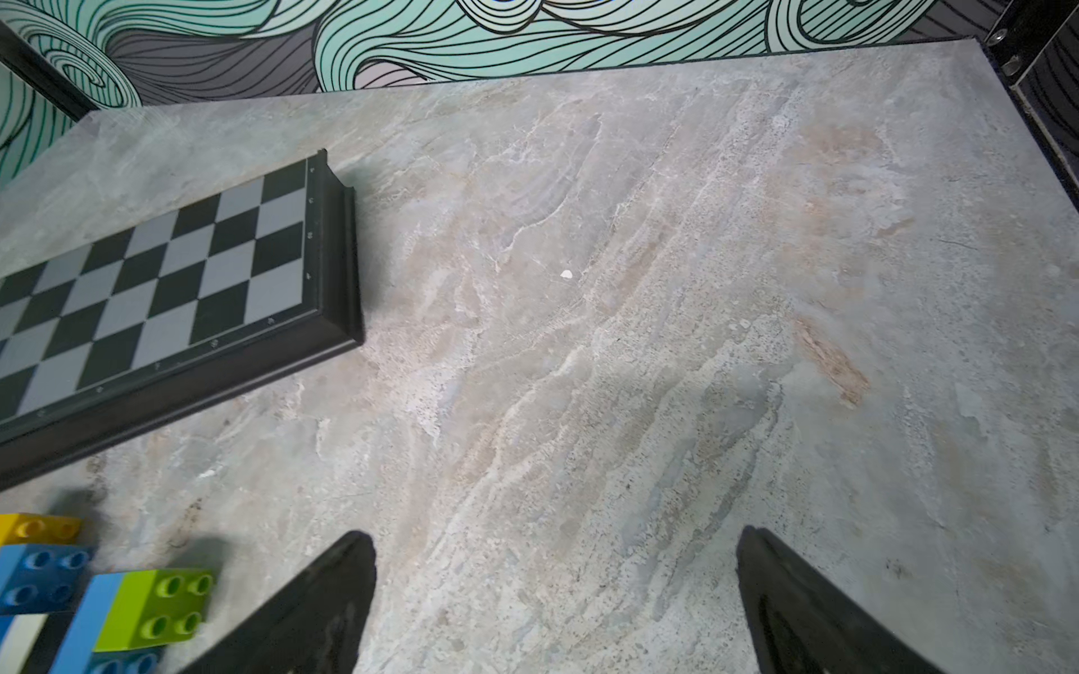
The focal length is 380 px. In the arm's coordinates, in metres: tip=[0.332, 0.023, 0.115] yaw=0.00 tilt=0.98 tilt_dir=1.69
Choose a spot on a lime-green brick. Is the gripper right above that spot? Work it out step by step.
Lime-green brick: pixel (155, 614)
Where the gripper would land: (590, 553)
Gap right in the picture ≈ -0.217 m
Gap up in the picture ≈ -0.026 m
Picture right, in the arm's axes = (cos(yaw), sin(yaw)) = (cos(0.00), sin(0.00)) = (1.000, 0.000)
Picture up, in the arm's axes = (-sin(yaw), cos(yaw)) = (0.000, 1.000)
Move = gap right × picture right + gap up × picture up = -0.217 × (1.000, 0.000) + (-0.026) × (0.000, 1.000) = (-0.217, -0.026) m
New position = tip + move = (0.332, 0.023) + (-0.217, -0.026) = (0.115, -0.003) m
Length of the move = √((-0.217)² + (-0.026)²) = 0.219 m
Lined up (within 0.02 m)? 0.219 ≥ 0.02, so no
